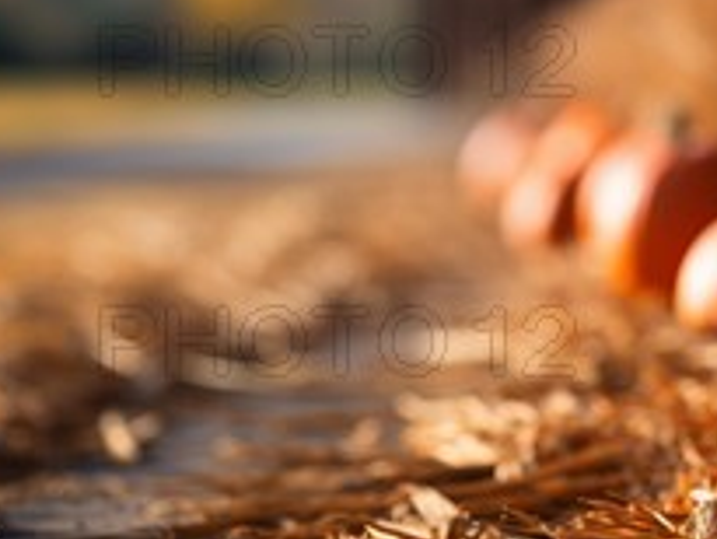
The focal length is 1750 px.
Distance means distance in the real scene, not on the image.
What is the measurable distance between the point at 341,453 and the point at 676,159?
6.38 feet

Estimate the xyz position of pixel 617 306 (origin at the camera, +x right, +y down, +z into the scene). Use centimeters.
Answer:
(70, 10, 473)

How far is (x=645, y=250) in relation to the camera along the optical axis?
185 inches

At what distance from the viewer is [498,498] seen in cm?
264

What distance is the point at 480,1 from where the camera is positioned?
1966cm

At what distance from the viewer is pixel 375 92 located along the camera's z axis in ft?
238

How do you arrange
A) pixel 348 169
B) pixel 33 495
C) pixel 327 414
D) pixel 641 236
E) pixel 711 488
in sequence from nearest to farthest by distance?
pixel 711 488, pixel 33 495, pixel 327 414, pixel 641 236, pixel 348 169

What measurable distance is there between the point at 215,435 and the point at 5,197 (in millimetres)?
11177

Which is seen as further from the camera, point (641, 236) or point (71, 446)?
point (641, 236)

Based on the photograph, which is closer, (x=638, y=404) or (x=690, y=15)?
(x=638, y=404)

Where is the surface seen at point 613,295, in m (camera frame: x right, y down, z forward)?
(0.73, 0.08, 4.99)

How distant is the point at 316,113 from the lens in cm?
5534

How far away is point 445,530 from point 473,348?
200cm

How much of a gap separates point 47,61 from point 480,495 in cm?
5134

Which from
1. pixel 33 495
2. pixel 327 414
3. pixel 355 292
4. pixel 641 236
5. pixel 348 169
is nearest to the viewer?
pixel 33 495

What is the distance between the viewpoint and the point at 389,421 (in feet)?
11.7

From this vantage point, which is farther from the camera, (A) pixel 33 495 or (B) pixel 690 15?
(B) pixel 690 15

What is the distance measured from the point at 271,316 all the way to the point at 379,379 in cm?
124

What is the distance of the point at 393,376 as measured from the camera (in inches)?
165

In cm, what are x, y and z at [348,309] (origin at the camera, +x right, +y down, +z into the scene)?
(-3, 13, 560)

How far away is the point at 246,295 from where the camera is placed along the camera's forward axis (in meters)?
5.87

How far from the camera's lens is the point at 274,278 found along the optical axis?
6.38 meters

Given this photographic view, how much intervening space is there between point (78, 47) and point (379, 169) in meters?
40.8
